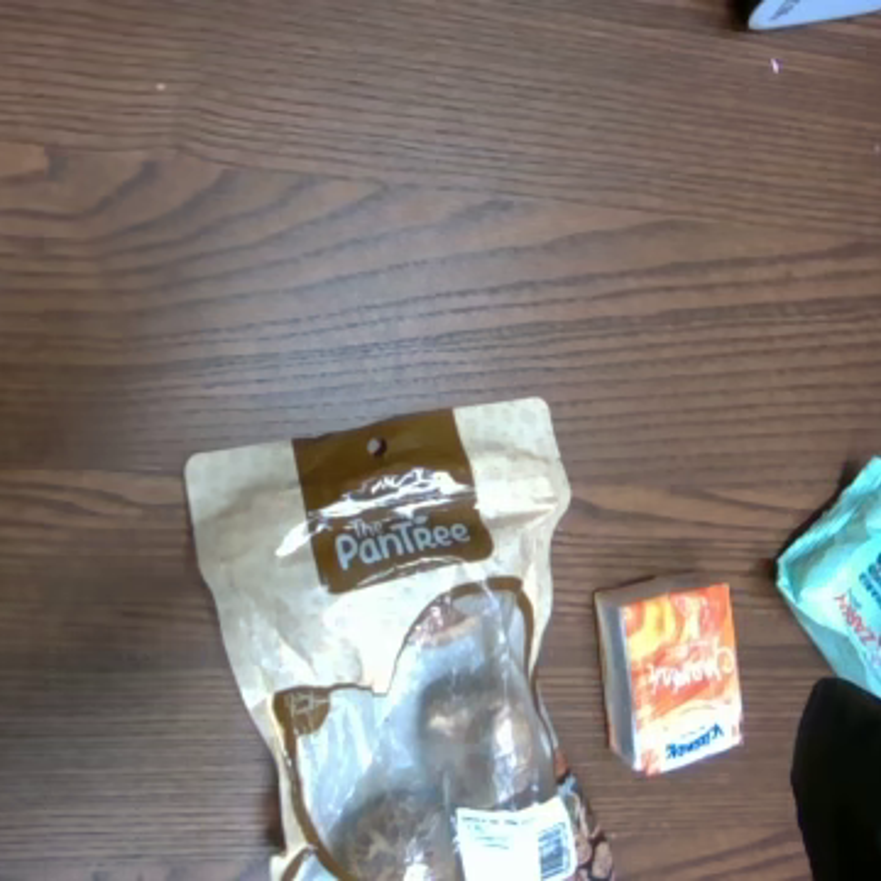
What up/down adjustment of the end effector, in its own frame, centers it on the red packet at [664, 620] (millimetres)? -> It's 141 millimetres down in the gripper's frame.
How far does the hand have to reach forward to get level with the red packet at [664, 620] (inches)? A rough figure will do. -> About 8 inches along the axis.
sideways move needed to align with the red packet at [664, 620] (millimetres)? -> I'd say 128 millimetres right.
